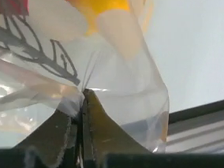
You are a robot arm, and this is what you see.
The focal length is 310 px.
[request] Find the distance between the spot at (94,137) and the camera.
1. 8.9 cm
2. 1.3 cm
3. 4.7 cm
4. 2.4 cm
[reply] 1. 8.9 cm
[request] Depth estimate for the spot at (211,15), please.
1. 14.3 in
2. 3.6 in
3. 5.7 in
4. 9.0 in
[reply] 1. 14.3 in
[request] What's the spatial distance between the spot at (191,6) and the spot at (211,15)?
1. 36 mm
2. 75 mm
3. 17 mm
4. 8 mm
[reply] 1. 36 mm
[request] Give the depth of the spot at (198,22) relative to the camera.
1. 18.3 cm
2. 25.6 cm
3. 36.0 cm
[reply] 3. 36.0 cm
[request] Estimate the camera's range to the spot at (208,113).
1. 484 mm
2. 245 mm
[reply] 1. 484 mm
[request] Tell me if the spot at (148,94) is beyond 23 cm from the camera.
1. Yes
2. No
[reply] 1. Yes
